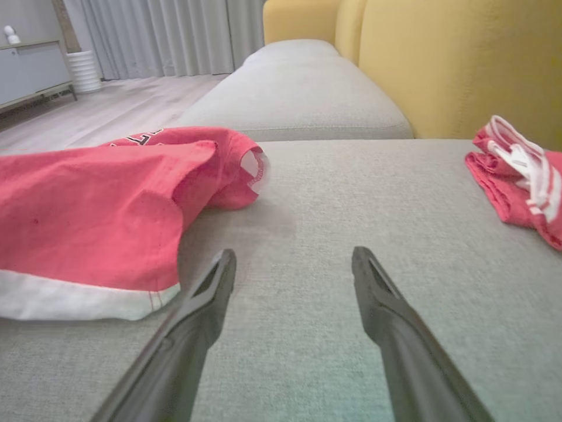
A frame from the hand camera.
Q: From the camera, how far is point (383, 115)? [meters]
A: About 0.649 meters.
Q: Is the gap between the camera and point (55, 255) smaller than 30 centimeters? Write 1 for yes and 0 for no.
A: 1
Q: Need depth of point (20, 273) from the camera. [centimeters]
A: 17.1 centimeters.
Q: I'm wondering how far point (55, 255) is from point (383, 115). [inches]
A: Approximately 25.3 inches.
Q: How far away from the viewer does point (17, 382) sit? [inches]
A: Close to 5.8 inches.
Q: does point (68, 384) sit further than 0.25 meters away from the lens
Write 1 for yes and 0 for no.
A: 0
